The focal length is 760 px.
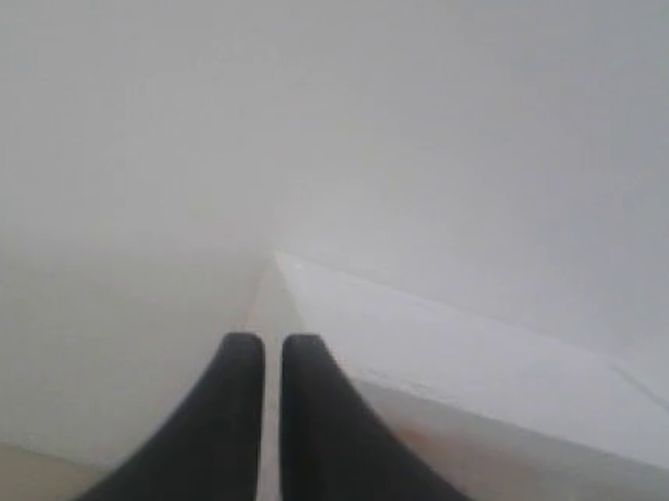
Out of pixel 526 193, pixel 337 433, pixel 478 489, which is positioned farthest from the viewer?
pixel 526 193

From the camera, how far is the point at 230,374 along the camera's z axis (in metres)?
0.099

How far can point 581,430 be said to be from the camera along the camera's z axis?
19.41 inches

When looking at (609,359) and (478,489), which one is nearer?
(478,489)

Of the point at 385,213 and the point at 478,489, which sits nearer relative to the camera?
the point at 478,489

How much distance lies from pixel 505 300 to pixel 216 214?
0.832 feet

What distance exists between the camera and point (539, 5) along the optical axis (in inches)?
22.16

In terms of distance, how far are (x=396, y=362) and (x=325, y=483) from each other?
42.1 centimetres

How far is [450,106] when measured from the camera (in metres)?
0.593

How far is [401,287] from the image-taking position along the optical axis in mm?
657

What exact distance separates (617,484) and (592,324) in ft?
0.675

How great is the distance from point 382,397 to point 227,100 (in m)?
0.270

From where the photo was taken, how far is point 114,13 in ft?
1.834

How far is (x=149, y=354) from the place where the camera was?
66.7 centimetres

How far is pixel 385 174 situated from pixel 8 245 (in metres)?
0.315

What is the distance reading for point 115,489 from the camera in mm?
71

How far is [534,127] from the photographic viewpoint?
60.0cm

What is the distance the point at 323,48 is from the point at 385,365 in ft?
0.810

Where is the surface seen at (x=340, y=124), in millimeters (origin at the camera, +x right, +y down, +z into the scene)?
(5, -99, 598)

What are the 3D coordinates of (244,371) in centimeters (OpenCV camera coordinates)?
(-1.2, 1.6, 10.0)

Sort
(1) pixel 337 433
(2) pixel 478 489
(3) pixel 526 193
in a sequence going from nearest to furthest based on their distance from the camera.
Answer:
(1) pixel 337 433 → (2) pixel 478 489 → (3) pixel 526 193

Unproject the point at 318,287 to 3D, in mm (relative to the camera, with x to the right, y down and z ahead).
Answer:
(-13, 30, 611)

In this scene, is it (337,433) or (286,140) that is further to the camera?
(286,140)
